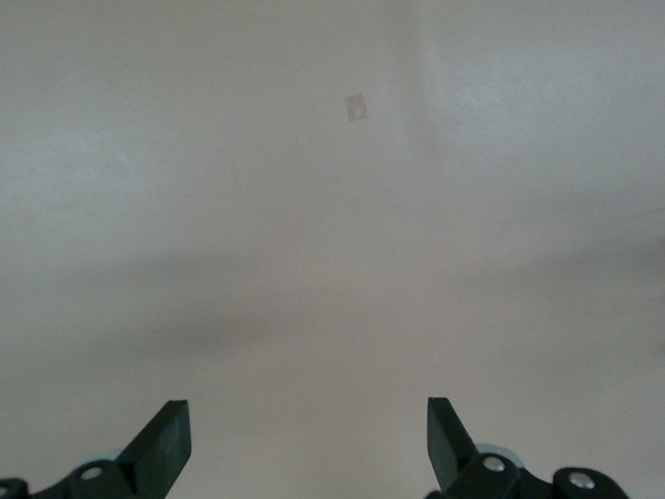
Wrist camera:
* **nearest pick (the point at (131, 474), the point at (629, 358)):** point at (131, 474)
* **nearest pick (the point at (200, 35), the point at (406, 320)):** point at (200, 35)
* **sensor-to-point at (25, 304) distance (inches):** 20.3
